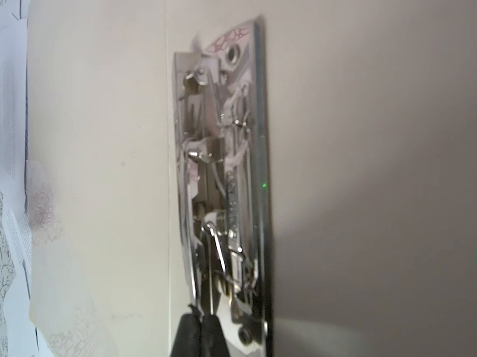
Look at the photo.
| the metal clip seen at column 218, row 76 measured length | 10.0 cm. |
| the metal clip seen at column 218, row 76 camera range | 9.5 cm. |
